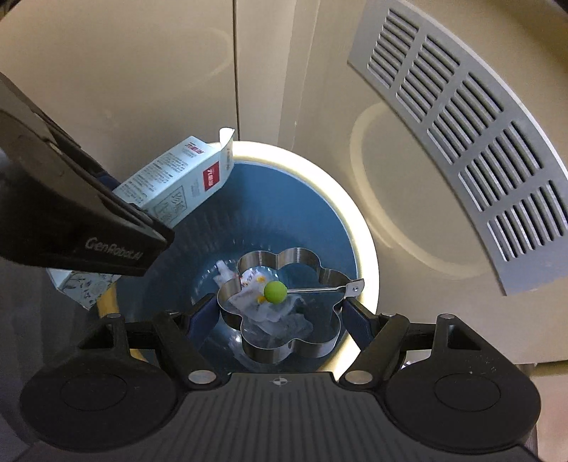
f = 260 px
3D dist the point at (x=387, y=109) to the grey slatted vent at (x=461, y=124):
3 inches
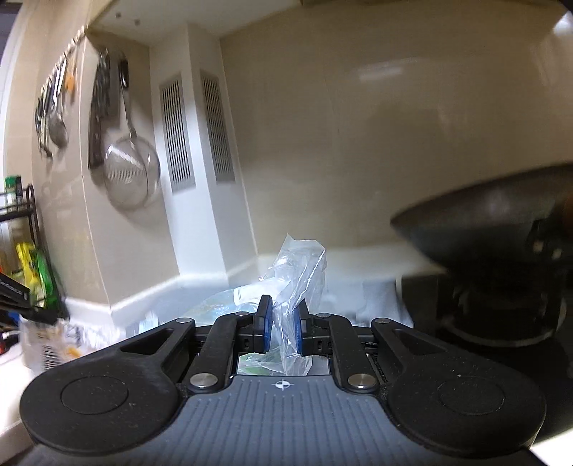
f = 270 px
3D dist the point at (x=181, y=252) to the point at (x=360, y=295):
17 inches
